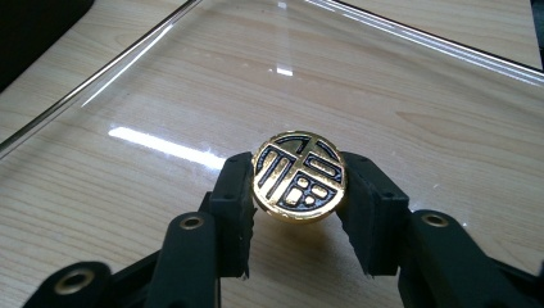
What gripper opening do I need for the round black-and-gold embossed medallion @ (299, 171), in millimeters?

28

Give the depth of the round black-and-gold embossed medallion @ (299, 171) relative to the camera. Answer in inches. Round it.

3

